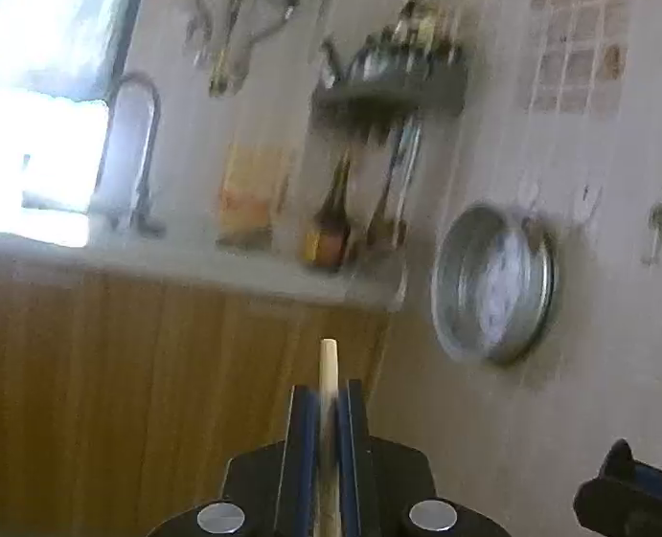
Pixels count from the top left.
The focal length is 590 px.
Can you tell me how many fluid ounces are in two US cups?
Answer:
16 fluid ounces
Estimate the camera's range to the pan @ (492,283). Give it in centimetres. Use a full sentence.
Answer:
The camera's distance to the pan @ (492,283) comes out to 99.8 cm.
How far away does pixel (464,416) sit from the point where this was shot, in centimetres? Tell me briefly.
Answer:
The scene depth at pixel (464,416) is 102.2 cm.
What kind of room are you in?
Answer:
A kitchen
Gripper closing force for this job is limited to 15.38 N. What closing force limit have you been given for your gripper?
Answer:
My gripper's closing force is limited to 15.38 N.
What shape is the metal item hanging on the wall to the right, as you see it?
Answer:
Round and shallow
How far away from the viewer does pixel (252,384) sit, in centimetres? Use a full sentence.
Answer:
The estimated depth of pixel (252,384) from the camera is 128.6 cm.
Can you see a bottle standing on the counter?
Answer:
Yes, there is a dark brown bottle on the counter.
